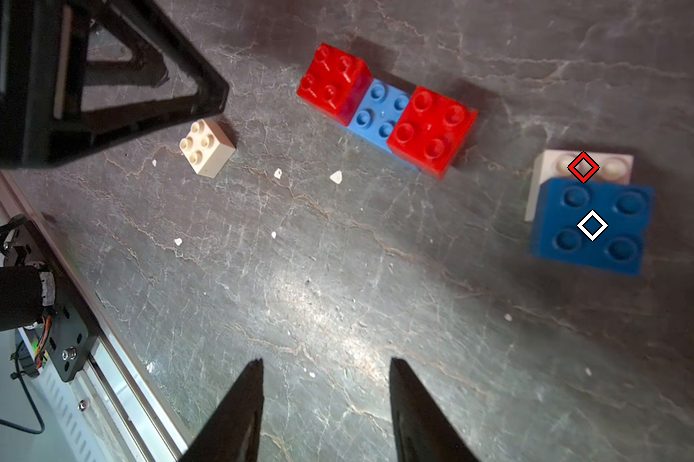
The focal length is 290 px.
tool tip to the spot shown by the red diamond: 14.2 centimetres
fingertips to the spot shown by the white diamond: 11.8 centimetres
